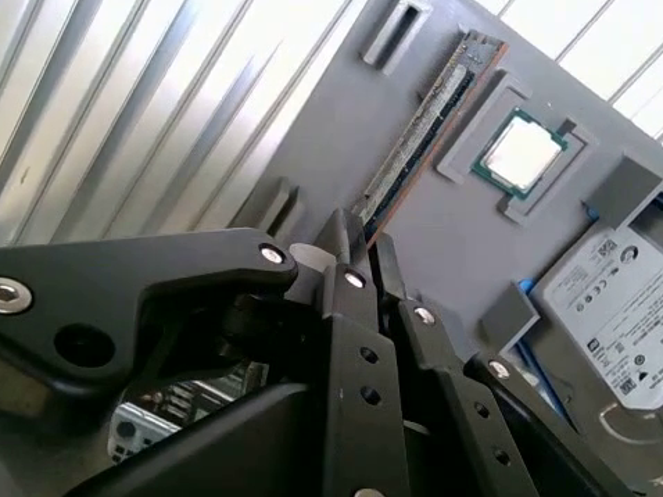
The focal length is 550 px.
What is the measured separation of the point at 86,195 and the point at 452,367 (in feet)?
0.847

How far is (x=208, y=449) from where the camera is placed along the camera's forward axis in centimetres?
6.7

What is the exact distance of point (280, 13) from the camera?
0.876ft

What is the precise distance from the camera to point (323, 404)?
0.251 feet

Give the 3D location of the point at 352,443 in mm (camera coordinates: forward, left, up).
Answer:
(70, -3, -25)

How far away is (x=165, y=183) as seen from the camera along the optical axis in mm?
304

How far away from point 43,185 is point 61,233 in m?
0.030

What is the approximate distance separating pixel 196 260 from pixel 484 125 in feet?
0.719

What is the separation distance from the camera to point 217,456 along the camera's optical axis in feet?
0.220

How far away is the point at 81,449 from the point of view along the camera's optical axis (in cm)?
6.3

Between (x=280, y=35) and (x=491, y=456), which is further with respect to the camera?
(x=280, y=35)

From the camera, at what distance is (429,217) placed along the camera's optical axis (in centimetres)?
31.1

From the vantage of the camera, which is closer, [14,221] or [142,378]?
[142,378]

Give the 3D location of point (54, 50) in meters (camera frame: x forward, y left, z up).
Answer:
(0.273, 0.137, 0.098)

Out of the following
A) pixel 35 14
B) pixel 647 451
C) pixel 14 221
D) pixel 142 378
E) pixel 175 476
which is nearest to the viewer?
pixel 175 476

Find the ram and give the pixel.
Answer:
[423, 128]

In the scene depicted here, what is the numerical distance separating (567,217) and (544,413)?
0.231 meters

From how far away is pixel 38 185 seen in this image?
30.2 centimetres
